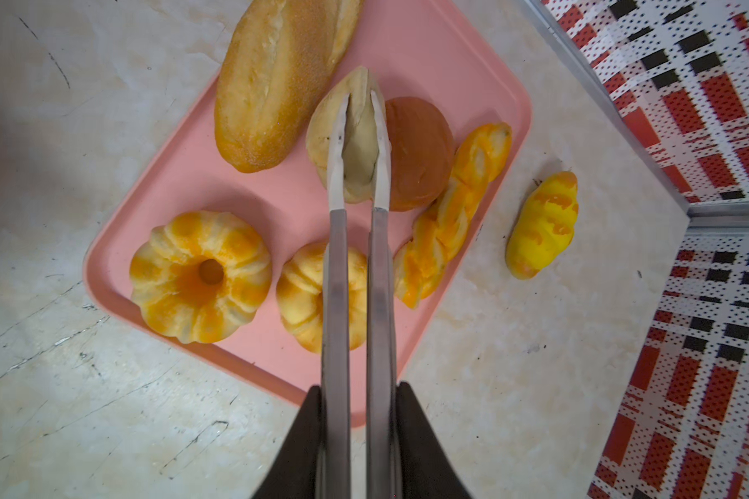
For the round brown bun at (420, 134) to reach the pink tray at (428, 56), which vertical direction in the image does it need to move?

up

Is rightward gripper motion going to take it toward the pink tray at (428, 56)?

yes

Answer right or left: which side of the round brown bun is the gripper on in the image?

left

